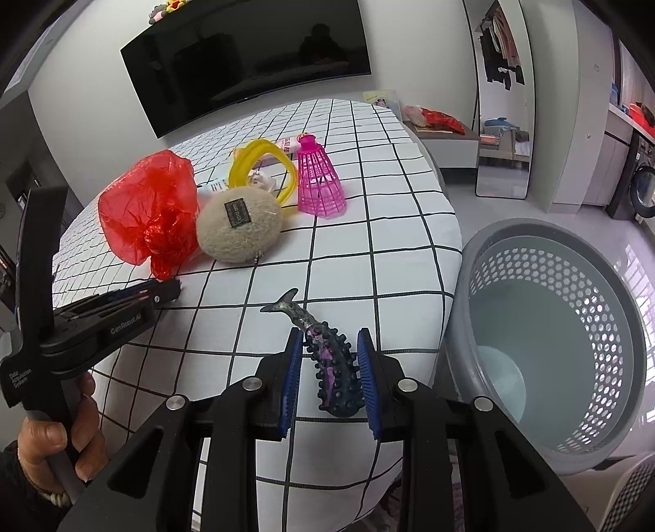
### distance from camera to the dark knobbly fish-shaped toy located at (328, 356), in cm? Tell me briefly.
11.3 centimeters, roughly.

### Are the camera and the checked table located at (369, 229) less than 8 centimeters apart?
No

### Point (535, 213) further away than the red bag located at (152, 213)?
Yes

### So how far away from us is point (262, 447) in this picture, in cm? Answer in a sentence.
Its depth is about 11.1 centimeters.

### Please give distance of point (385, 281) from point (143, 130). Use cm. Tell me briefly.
Looks like 200.0 centimeters.

